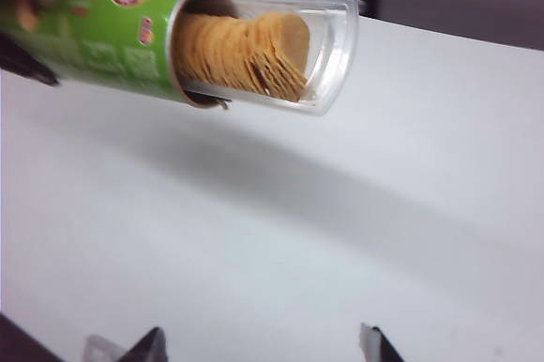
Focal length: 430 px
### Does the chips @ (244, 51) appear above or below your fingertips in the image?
In the image, the chips @ (244, 51) is above the fingertips.

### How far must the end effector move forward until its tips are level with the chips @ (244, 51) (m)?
Close to 0.14 meters.

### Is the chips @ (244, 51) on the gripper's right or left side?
That's left.

